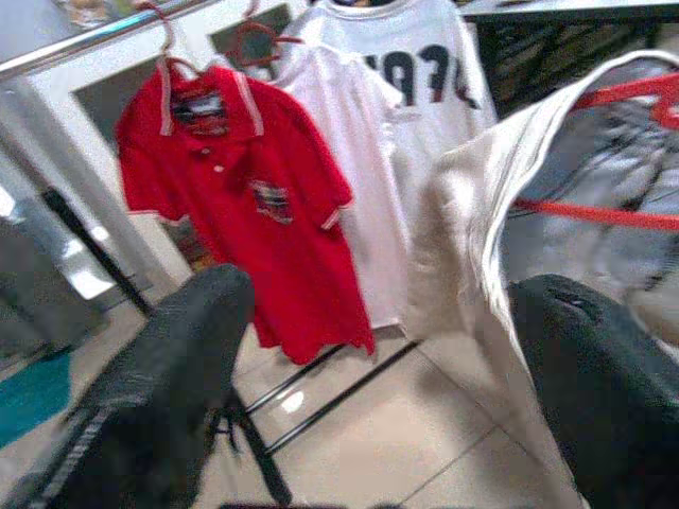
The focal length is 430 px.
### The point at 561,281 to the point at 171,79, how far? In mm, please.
709 millimetres

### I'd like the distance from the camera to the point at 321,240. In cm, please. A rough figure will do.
80 centimetres

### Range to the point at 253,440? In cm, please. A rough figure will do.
105 centimetres

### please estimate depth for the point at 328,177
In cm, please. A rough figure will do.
70 centimetres

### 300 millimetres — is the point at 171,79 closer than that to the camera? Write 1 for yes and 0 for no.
0

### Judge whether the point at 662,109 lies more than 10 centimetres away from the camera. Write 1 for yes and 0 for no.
1

